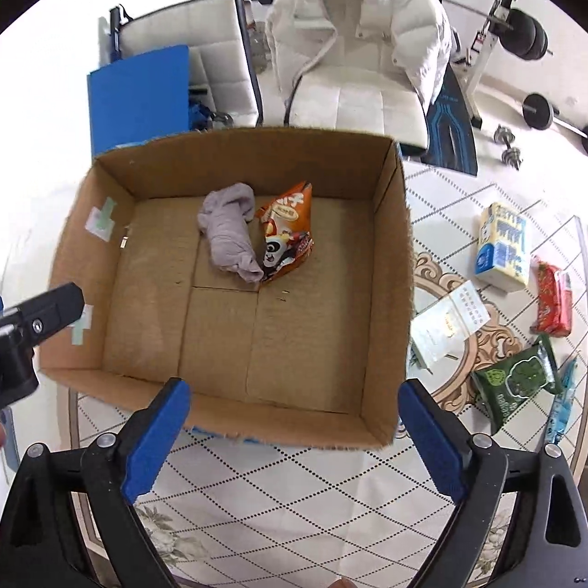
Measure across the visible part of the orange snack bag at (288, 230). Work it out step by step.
True span ≈ 4.6 cm
Endpoints: (263, 232), (310, 230)
Span in the image = √((310 − 263)² + (232 − 230)²) = 47 px
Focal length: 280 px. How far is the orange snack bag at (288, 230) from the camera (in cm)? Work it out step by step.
Depth = focal length × true span ÷ span in the image = 280 × 4.6 ÷ 47 = 27.4 cm
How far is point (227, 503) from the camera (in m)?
0.268
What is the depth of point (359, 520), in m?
0.253
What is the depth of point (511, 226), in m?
0.250
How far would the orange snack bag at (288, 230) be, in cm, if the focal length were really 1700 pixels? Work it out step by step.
Depth = focal length × true span ÷ span in the image = 1700 × 4.6 ÷ 47 = 166.4 cm
